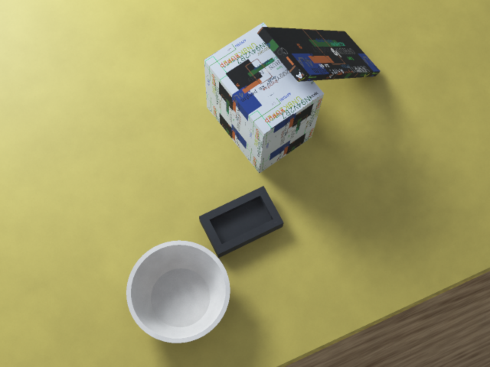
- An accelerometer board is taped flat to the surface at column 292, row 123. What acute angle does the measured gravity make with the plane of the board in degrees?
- 0 deg.
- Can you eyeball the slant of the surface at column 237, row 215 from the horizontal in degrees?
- 0 deg.
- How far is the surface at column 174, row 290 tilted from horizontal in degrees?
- 0 deg.
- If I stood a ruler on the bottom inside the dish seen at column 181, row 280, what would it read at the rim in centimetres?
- 4 centimetres.
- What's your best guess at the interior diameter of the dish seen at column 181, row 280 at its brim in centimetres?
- 10 centimetres.
